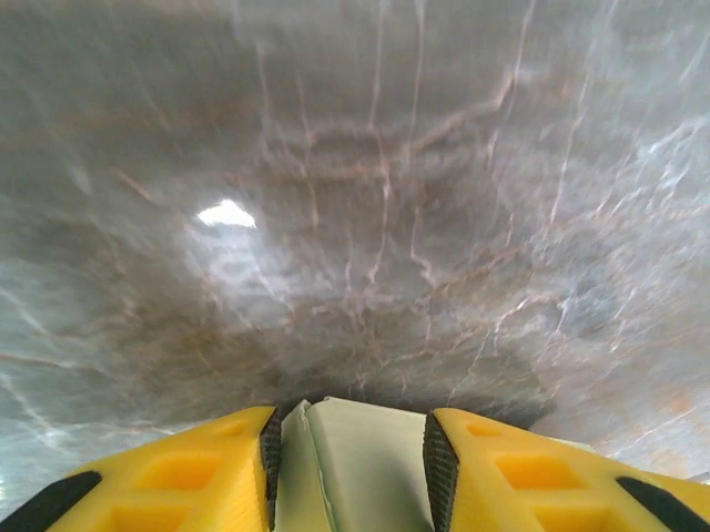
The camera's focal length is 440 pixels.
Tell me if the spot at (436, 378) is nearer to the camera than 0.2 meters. yes
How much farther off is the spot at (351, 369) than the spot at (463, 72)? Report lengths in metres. 0.039
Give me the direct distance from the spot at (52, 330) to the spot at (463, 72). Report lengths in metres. 0.072
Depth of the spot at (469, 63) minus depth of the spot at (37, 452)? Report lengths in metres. -0.022
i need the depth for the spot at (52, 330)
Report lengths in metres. 0.066
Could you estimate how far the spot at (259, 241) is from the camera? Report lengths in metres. 0.068
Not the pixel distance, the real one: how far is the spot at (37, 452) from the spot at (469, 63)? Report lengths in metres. 0.102
